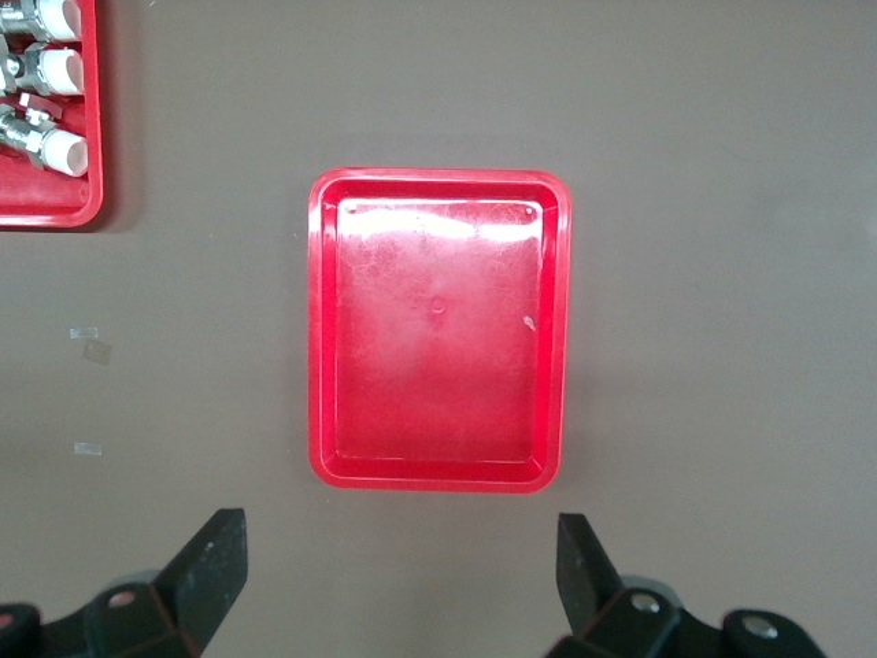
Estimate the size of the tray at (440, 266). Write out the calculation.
True span ≈ 33.0 cm
Opposite edges: (432, 489), (441, 170)
Span in the image = sqrt((441 - 432)^2 + (489 - 170)^2) = 319 px
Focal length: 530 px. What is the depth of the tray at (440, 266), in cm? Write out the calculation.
Depth = focal length * true span / span in the image = 530 * 33.0 / 319 = 54.8 cm
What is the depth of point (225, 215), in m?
0.569
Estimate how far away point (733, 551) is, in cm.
59.1
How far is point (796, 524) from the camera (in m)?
0.587
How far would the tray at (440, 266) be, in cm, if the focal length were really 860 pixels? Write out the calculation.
Depth = focal length * true span / span in the image = 860 * 33.0 / 319 = 89.0 cm
